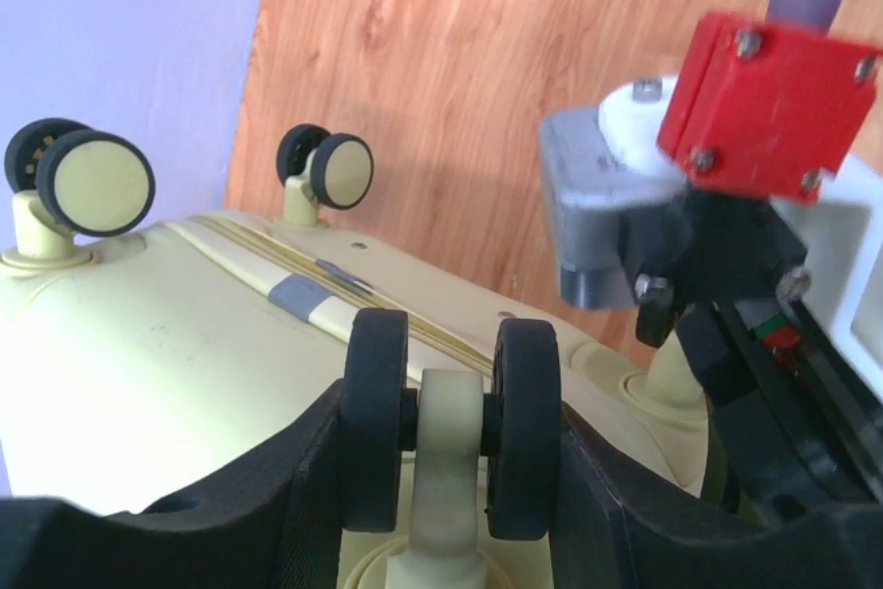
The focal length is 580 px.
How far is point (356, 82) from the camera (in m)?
0.509
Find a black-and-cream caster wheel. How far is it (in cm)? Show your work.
Pixel: (377, 398)
Endpoints: (368, 532), (386, 311)
Apparent size = sqrt((386 - 368)^2 + (532 - 311)^2) = 222 px
Actual size: about 4.5 cm
Distance from the camera = focal length * actual size / apparent size = 580 * 4.5 / 222 = 11.8 cm
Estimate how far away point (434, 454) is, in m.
0.122
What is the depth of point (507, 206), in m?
0.446
